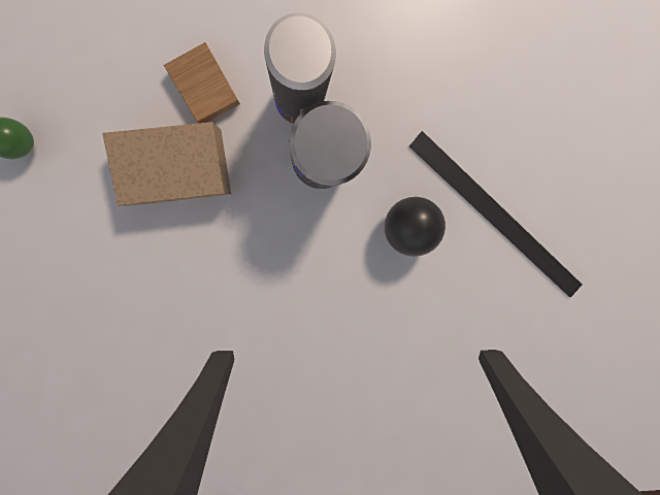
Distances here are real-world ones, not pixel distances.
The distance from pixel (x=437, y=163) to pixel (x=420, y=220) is 0.096 m.
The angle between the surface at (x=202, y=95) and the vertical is 90 degrees.
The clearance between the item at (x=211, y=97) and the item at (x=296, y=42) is 0.038 m.
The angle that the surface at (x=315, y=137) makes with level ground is 0 degrees.
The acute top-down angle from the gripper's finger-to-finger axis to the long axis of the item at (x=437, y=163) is 40 degrees.
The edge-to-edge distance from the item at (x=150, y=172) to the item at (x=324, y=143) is 0.072 m.
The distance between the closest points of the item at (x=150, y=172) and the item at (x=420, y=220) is 0.172 m.
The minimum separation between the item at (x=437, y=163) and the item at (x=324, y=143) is 0.071 m.
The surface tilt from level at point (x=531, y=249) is 0 degrees.
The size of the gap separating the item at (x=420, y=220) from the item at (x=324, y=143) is 0.059 m.
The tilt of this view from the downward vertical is 10 degrees.
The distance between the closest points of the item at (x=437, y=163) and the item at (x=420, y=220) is 0.043 m.
